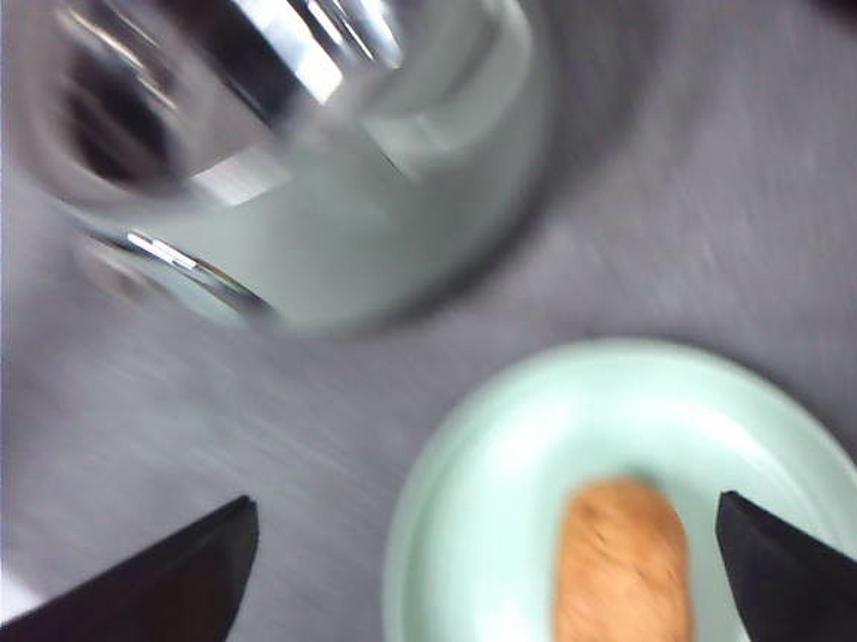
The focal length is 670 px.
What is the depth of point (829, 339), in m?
0.29
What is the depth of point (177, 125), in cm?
36.7
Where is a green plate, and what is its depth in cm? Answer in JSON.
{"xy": [672, 415], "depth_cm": 29.0}
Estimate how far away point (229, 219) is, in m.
0.25
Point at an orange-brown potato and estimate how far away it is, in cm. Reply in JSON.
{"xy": [621, 605], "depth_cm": 23.0}
